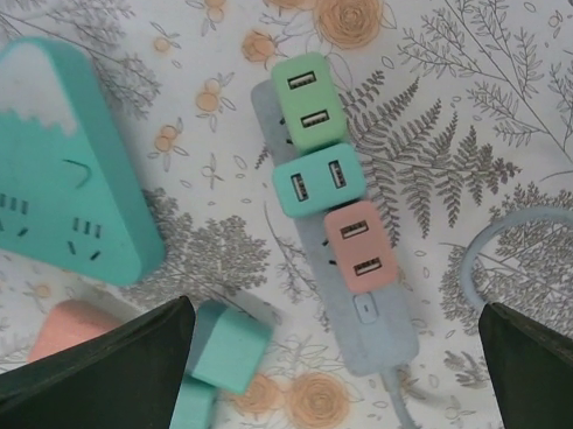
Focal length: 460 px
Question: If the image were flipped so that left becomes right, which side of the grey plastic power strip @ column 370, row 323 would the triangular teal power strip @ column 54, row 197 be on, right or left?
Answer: right

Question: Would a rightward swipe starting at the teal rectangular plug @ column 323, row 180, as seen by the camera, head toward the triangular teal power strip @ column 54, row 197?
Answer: no

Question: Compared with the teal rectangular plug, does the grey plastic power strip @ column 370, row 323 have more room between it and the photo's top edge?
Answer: yes

